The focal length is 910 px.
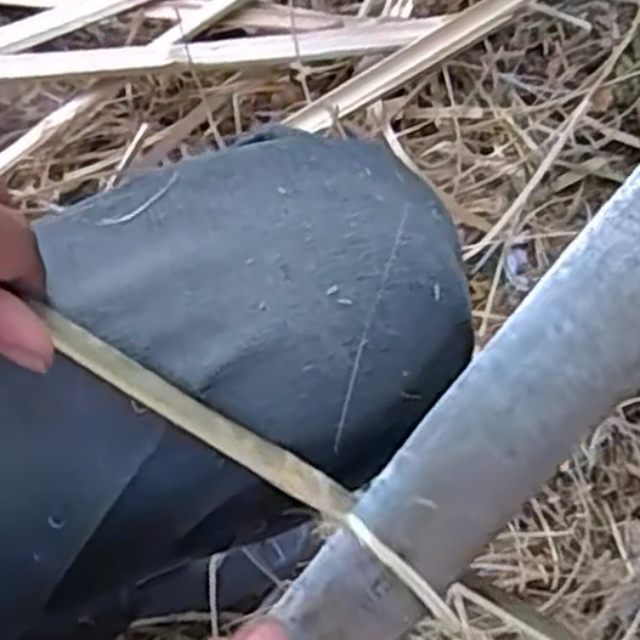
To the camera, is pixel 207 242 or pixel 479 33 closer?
pixel 207 242

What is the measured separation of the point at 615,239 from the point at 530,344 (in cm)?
4.3

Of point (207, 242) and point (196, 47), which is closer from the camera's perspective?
point (207, 242)

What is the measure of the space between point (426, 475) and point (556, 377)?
48 mm

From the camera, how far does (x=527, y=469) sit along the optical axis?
10.49 inches

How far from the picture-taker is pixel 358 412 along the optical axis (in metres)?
0.284

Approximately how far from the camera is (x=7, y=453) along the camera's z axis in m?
0.283

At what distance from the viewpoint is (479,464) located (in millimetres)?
269

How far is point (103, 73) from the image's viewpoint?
81.7 centimetres

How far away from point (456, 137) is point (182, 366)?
1.914 ft

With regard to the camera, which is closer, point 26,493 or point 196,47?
point 26,493

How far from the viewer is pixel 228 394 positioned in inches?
10.86

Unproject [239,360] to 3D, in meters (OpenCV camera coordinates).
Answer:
(-0.024, 0.012, 0.270)

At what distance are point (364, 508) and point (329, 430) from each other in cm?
2.7

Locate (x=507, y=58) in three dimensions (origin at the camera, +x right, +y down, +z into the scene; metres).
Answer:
(0.168, -0.236, 0.830)

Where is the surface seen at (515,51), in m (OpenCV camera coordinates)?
(0.177, -0.243, 0.834)

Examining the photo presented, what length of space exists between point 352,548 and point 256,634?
0.120 feet

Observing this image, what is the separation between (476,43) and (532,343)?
609 millimetres

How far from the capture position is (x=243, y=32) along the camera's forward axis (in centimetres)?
83.5

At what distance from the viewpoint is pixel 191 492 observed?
291mm

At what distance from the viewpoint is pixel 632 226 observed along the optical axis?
286 millimetres
